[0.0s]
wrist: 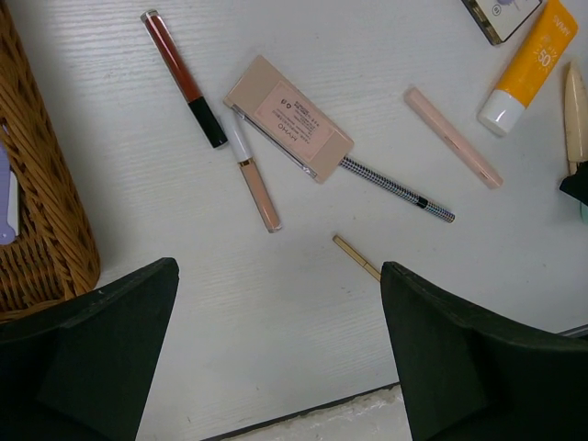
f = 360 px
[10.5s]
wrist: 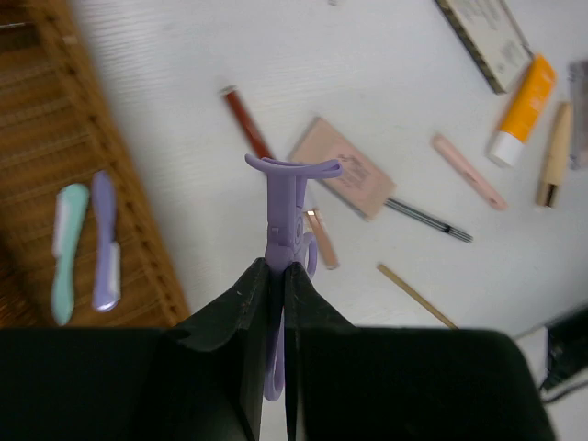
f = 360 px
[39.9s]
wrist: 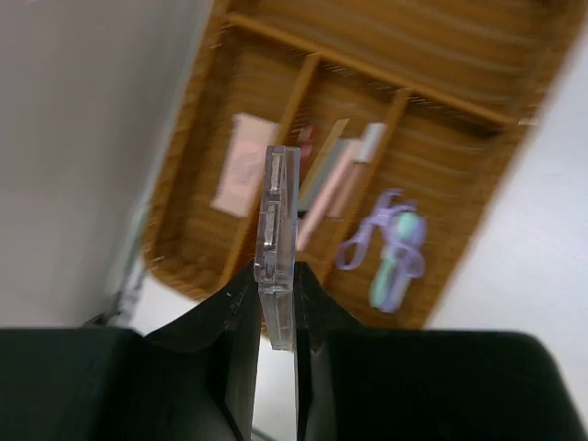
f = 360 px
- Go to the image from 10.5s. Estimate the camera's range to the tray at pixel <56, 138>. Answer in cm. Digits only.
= 24.2
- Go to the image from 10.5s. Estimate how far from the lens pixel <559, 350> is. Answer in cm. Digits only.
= 50.5
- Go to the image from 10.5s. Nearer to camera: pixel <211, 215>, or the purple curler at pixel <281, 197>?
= purple curler at pixel <281, 197>
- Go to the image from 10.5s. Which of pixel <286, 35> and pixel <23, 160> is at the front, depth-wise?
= pixel <23, 160>
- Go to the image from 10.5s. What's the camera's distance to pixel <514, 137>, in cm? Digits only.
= 37.4
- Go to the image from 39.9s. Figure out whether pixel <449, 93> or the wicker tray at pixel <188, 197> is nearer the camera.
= pixel <449, 93>
